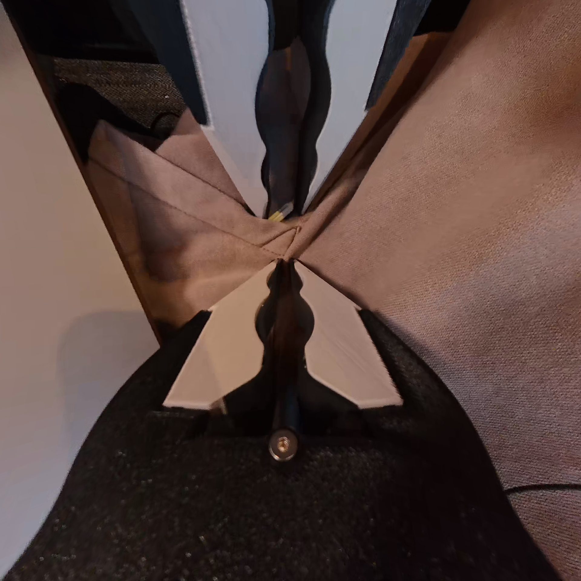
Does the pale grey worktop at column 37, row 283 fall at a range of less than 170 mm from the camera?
yes
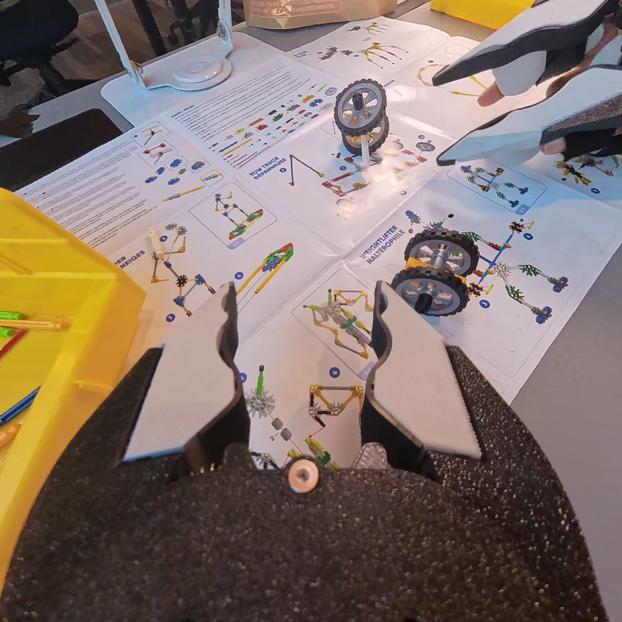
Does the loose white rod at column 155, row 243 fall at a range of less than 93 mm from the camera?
no
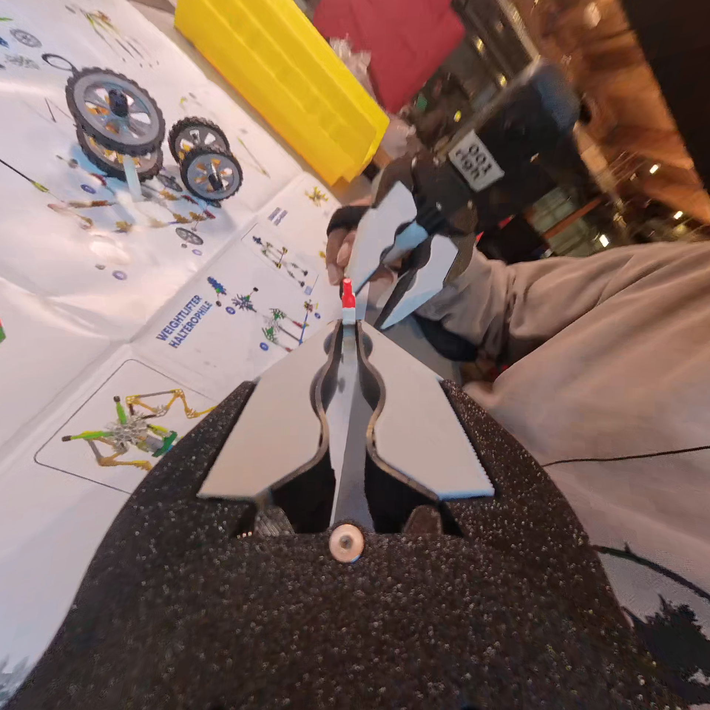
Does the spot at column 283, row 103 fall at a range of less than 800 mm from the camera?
yes
